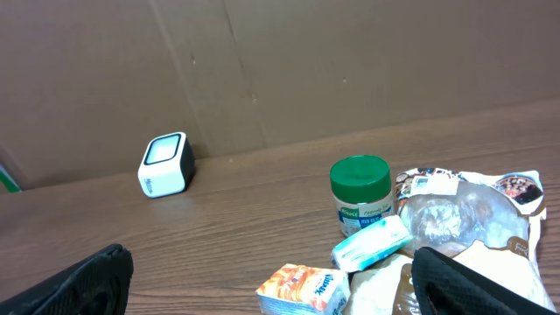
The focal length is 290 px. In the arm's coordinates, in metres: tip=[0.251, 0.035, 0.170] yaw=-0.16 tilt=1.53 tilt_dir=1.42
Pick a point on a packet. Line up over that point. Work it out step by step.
Packet: pixel (304, 290)
Where the gripper would land: below the image
Error right in the image ~ -0.014 m
Error up in the image ~ 0.097 m
Image right, in the arm's axes = (cos(yaw), sin(yaw)) = (cos(-0.16), sin(-0.16)) = (0.987, -0.159)
Image up, in the arm's axes = (-sin(yaw), cos(yaw)) = (0.159, 0.987)
Move = error right * image right + error up * image up = -0.014 * (0.987, -0.159) + 0.097 * (0.159, 0.987) = (0.002, 0.098) m
Goal = tip + move = (0.251, 0.035) + (0.002, 0.098) = (0.253, 0.133) m
Length of the move = sqrt(0.002**2 + 0.098**2) = 0.098 m
Lined up before moving (within 0.02 m)? 0.098 >= 0.02, so no
